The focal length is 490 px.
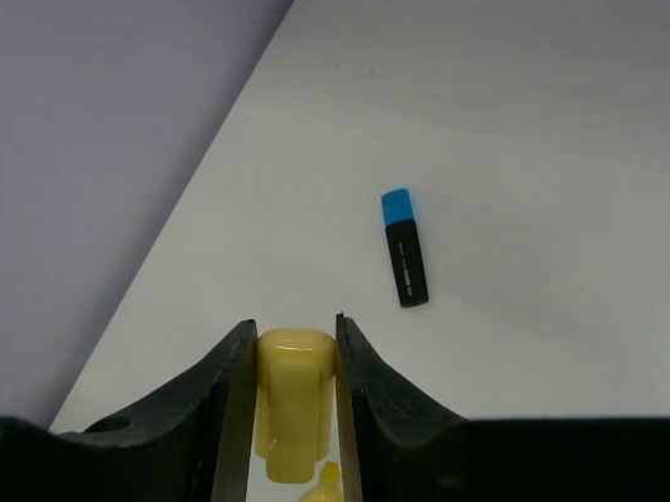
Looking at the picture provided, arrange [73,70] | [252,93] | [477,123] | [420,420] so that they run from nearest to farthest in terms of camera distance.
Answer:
[420,420] < [477,123] < [73,70] < [252,93]

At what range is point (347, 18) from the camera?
0.576 meters

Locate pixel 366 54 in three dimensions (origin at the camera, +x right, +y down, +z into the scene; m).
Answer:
(0.033, -0.214, 0.540)

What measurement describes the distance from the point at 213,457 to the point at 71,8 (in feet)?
1.734

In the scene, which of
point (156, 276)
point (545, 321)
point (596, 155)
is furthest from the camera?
point (156, 276)

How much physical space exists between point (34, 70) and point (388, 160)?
350 millimetres

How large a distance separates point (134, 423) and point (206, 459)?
0.49 inches

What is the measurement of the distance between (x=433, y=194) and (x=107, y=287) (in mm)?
411

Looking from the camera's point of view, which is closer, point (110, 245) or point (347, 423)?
point (347, 423)

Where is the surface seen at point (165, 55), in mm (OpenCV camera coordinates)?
(-192, -222, 554)

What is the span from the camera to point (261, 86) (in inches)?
23.87

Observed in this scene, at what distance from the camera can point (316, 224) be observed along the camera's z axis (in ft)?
1.585

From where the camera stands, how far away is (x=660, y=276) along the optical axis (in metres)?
0.328

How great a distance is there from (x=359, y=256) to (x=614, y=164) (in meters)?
0.210

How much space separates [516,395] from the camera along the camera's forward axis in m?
0.341

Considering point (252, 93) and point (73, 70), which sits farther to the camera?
point (252, 93)

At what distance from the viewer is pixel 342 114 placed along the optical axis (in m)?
0.522

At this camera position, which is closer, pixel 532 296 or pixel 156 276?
pixel 532 296

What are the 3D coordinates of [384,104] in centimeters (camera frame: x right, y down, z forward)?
(4.9, -14.6, 49.9)

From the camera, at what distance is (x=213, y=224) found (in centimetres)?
55.4

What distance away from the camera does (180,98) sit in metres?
0.586

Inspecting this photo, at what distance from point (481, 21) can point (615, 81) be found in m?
0.146

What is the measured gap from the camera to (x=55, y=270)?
0.537 metres
